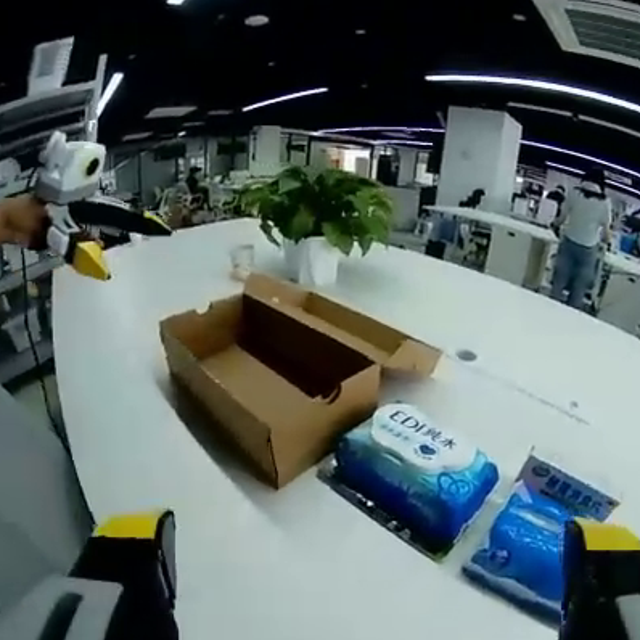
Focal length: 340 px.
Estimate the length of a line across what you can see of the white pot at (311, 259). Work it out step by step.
True size ≈ 13.6 cm
Opposite edges: (285, 261), (338, 261)
Size in pixels = 338 - 285 = 53 px
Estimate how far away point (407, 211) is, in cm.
366.7
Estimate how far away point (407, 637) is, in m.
0.202
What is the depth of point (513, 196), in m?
5.032
